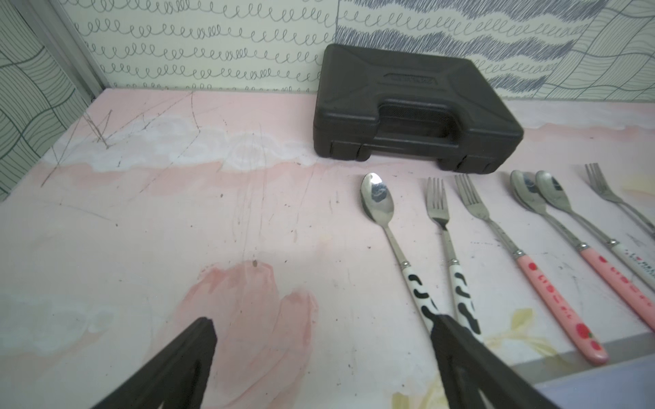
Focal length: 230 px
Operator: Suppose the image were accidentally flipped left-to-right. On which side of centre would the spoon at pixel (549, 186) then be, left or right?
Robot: left
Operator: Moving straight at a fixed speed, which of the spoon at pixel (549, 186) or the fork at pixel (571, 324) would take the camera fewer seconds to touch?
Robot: the fork
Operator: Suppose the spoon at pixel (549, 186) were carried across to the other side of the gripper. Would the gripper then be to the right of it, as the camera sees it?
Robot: yes
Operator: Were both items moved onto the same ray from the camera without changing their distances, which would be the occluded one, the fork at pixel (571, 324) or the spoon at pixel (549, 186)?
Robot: the spoon
